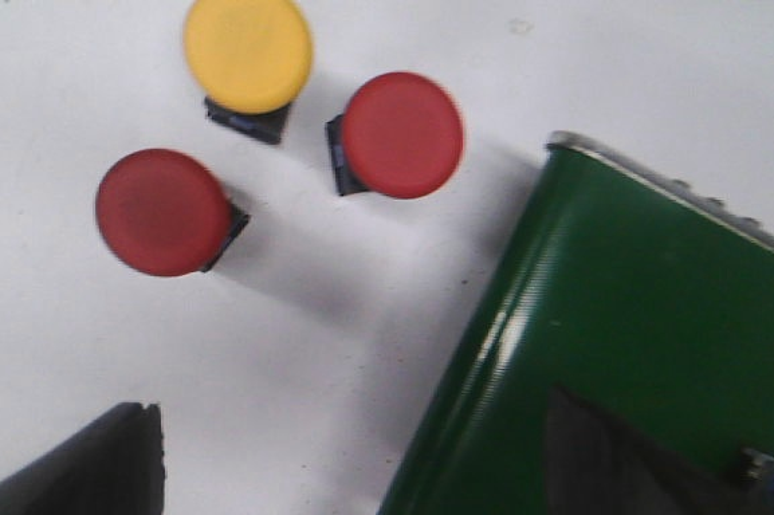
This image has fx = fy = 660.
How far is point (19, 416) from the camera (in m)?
0.27
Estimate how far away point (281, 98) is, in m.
0.20
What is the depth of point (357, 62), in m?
0.27
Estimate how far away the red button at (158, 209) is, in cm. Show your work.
Physical size ≈ 3.9 cm
Edge pixels: (114, 165), (210, 261)
Size in pixels = √((210 - 114)² + (261 - 165)²) = 136 px
Depth = focal length × physical size / size in pixels = 660 × 3.9 / 136 = 18.9 cm
